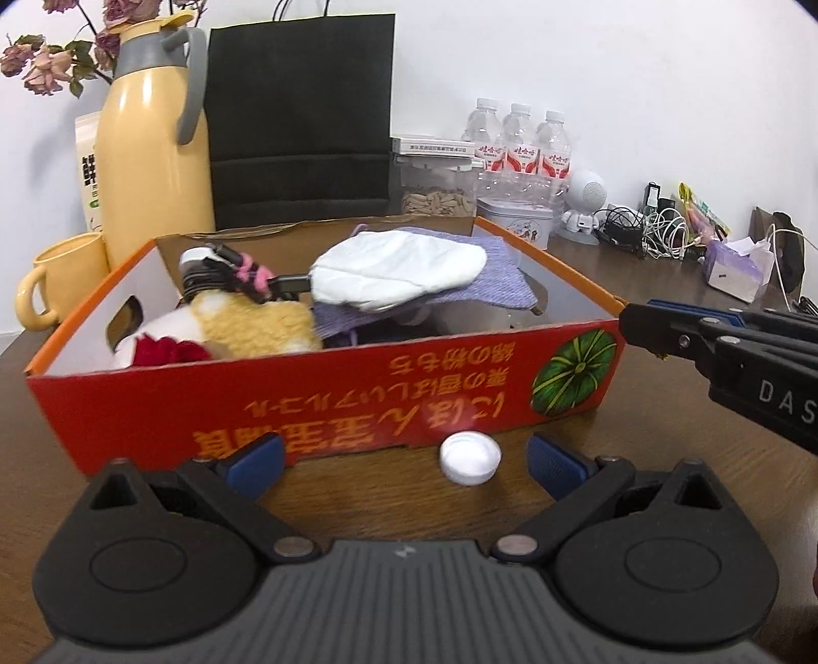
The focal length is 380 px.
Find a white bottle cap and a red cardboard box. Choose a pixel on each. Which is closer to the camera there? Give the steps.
White bottle cap: at (469, 455), depth ≈ 18.2 cm
Red cardboard box: at (328, 399), depth ≈ 16.0 cm
Depths: 16.0 < 18.2
Closer: red cardboard box
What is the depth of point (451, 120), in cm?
54.9
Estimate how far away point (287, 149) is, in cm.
43.8
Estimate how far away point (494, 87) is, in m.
0.53
